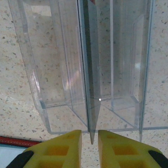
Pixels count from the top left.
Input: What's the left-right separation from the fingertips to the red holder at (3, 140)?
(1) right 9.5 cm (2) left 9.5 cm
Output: (2)
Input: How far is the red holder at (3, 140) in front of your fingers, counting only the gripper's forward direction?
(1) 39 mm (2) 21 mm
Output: (1)
